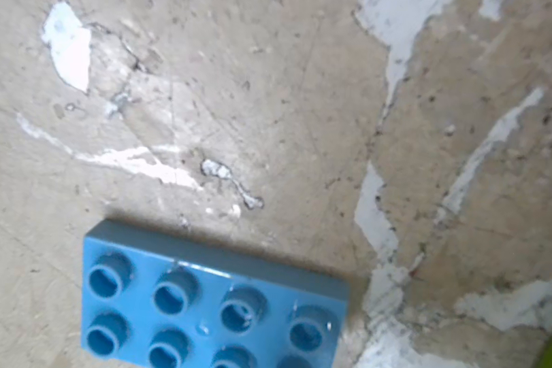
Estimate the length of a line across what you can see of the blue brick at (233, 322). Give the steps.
Actual span ≈ 6.0 cm
Opposite edges: (83, 283), (335, 349)
Span in pixels = √((335 - 83)² + (349 - 283)²) = 260 px
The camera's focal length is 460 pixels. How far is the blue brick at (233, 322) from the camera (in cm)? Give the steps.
Distance = focal length × actual span / span in pixels = 460 × 6.0 / 260 = 10.6 cm
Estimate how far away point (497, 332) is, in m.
0.111
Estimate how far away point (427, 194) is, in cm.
10.3
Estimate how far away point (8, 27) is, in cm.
10.5
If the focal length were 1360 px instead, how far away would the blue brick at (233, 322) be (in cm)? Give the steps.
Distance = focal length × actual span / span in pixels = 1360 × 6.0 / 260 = 31.4 cm
